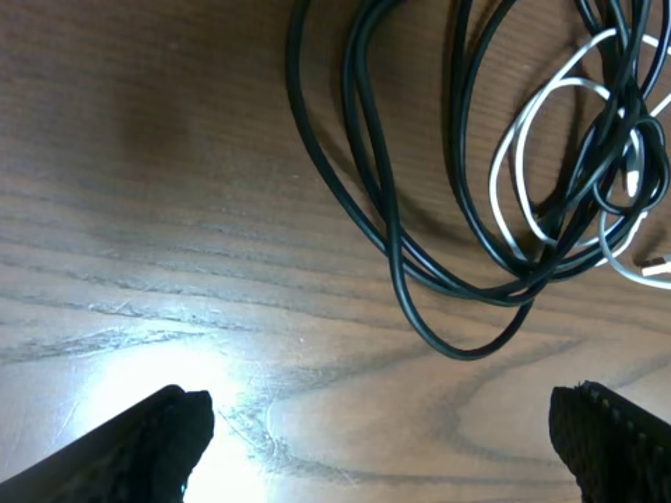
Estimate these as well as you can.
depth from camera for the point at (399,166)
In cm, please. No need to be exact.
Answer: 19 centimeters.
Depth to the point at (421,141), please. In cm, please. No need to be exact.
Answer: Around 19 centimeters.
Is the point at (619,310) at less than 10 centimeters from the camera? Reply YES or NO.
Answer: NO
